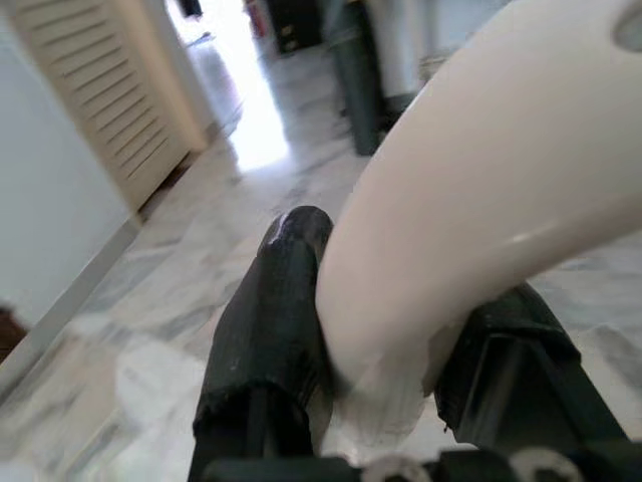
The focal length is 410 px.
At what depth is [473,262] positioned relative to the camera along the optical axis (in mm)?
71

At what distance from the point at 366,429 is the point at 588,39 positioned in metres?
0.075

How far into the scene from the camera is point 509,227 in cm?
6.6

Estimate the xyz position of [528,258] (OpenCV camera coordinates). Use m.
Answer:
(0.034, 0.004, 0.068)

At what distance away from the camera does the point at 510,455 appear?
83 millimetres

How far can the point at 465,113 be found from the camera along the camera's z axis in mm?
72

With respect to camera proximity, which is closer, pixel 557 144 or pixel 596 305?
pixel 557 144

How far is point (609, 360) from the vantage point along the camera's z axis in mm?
805

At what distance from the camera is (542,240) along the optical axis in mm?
65

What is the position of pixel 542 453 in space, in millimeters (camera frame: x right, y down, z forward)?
(42, 41, 78)

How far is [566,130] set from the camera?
0.061 m

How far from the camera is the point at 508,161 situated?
0.217 ft

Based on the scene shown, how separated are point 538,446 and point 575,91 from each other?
6.8 cm

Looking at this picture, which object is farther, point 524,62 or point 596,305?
point 596,305

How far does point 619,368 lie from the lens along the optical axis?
794mm

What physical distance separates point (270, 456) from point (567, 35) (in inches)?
3.45

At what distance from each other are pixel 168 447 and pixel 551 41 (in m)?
1.018

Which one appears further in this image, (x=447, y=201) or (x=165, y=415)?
(x=165, y=415)

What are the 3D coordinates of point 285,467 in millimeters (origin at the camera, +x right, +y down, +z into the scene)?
(-7, 44, 77)
